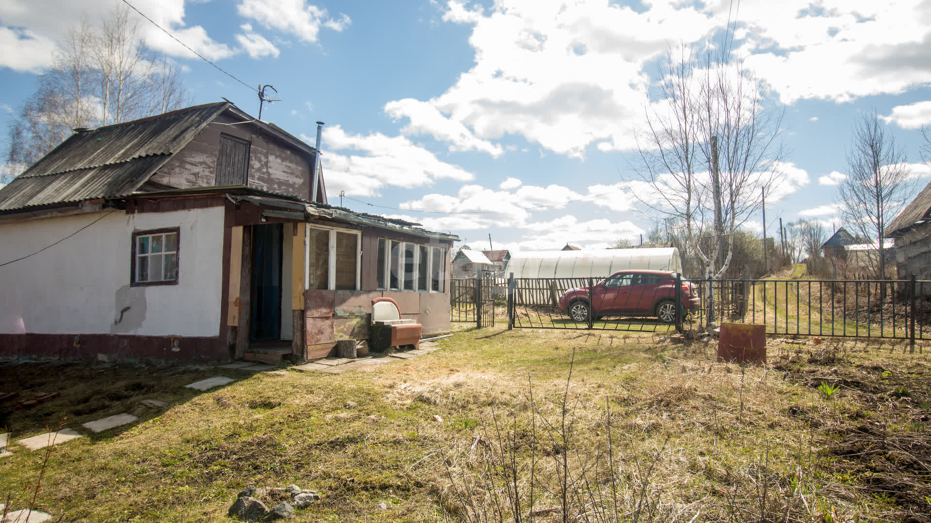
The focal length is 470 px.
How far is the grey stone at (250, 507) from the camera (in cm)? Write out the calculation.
Opposite edges: (230, 507), (267, 512)
True span ≈ 23.6 cm
Span in the image = √((267 - 230)² + (512 - 507)²) = 37 px
Depth = focal length × true span / span in the image = 470 × 23.6 / 37 = 299.8 cm
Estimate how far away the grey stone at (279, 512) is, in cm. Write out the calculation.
Opposite edges: (264, 517), (293, 511)
True span ≈ 18.3 cm
Span in the image = √((293 - 264)² + (517 - 511)²) = 30 px
Depth = focal length × true span / span in the image = 470 × 18.3 / 30 = 286.7 cm
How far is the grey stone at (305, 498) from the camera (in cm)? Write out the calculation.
Opposite edges: (293, 506), (318, 493)
True span ≈ 18.6 cm
Span in the image = √((318 - 293)² + (506 - 493)²) = 28 px
Depth = focal length × true span / span in the image = 470 × 18.6 / 28 = 312.2 cm
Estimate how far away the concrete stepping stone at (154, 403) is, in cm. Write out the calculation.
Opposite edges: (141, 403), (167, 404)
True span ≈ 31.2 cm
Span in the image = √((167 - 141)² + (404 - 403)²) = 26 px
Depth = focal length × true span / span in the image = 470 × 31.2 / 26 = 564.0 cm
